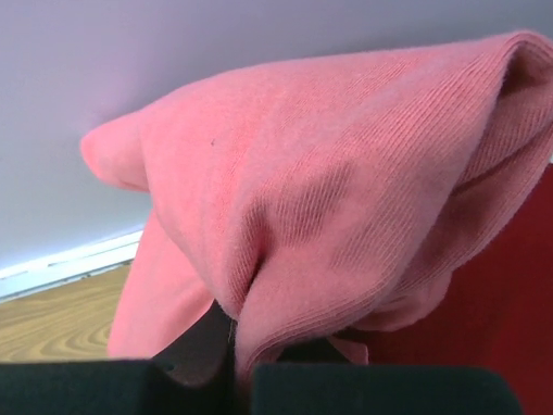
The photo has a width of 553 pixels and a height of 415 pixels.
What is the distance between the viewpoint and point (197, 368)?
2.82 inches

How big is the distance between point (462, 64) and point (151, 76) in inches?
6.70

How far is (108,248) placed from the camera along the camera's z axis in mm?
430

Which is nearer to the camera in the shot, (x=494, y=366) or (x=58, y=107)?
(x=494, y=366)

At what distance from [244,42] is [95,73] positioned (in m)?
0.07

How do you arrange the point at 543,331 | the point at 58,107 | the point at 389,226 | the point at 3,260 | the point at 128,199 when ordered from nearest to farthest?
the point at 389,226, the point at 543,331, the point at 58,107, the point at 128,199, the point at 3,260

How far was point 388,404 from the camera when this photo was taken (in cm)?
3.1

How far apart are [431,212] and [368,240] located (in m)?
0.01

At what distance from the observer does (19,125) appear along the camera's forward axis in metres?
0.23

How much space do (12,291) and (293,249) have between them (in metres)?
0.50

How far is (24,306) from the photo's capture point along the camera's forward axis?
46.2cm

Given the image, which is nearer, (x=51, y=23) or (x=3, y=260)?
(x=51, y=23)

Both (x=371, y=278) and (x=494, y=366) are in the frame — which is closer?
(x=371, y=278)

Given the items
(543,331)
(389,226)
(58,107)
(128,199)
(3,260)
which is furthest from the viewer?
(3,260)

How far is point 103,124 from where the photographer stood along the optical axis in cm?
24.2

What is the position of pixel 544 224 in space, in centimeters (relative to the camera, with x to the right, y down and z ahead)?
(12.3, 0.8, 19.4)

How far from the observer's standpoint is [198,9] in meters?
0.18

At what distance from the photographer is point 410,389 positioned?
0.105 feet

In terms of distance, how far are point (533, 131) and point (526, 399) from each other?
0.15m

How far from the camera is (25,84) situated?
19.9 centimetres

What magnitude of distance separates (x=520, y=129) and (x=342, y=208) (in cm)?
3.6

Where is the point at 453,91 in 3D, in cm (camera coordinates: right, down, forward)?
(3.0, -2.0, 7.4)

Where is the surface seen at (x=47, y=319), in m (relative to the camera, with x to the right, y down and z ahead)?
(-0.243, 0.119, 0.444)
